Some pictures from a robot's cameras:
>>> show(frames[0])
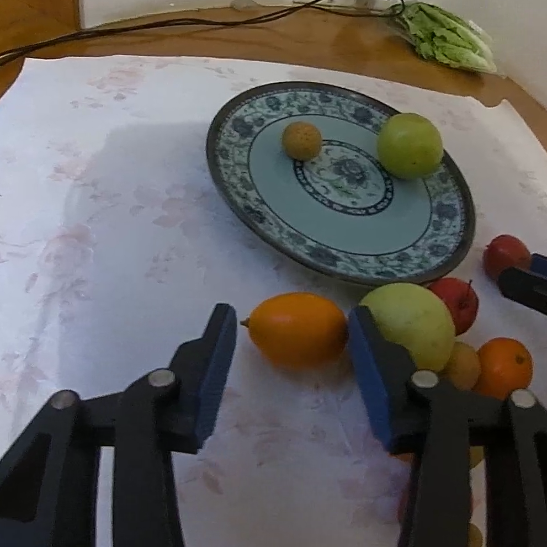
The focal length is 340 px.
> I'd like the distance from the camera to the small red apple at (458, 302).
142 millimeters
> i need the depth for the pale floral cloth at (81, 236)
147 millimeters
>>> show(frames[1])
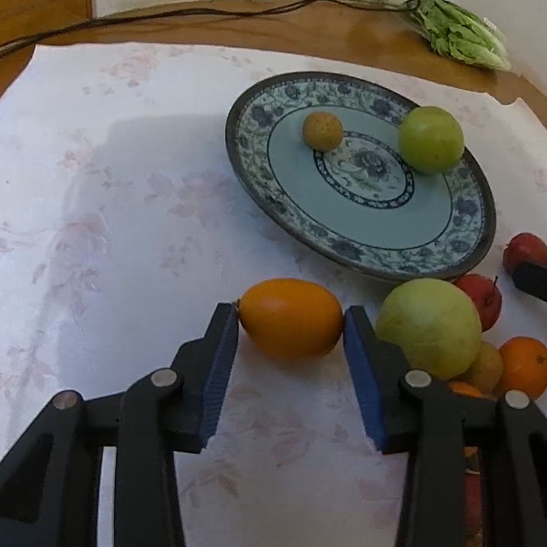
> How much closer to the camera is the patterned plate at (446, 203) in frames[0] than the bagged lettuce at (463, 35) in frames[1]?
210 millimeters
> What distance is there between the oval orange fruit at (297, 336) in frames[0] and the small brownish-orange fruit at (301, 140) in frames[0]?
120 millimeters
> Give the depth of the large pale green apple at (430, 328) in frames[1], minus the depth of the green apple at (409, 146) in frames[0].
-86 millimeters
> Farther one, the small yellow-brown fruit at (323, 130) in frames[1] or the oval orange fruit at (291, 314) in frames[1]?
The small yellow-brown fruit
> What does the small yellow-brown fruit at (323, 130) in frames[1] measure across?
25 millimeters
